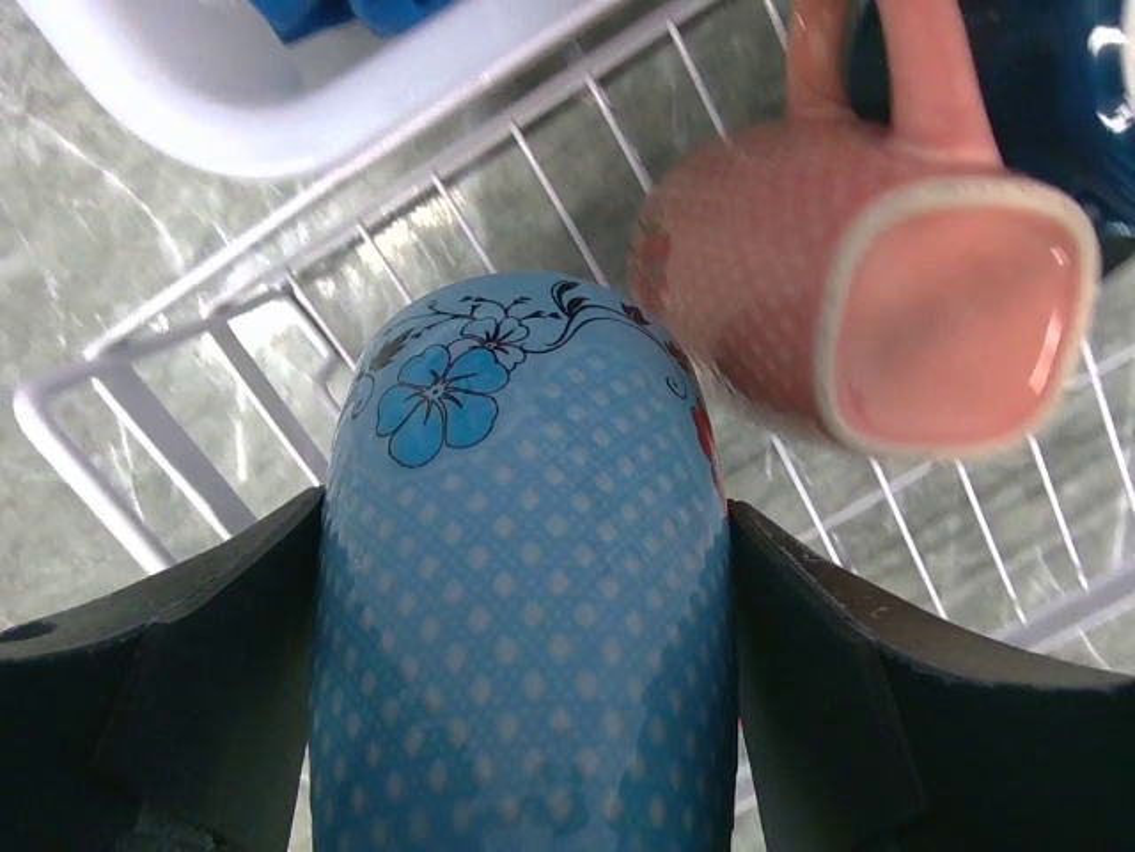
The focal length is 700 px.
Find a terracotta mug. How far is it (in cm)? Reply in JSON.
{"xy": [889, 288], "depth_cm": 11.6}
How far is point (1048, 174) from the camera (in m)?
0.147
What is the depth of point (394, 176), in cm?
24.1
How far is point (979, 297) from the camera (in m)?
0.117
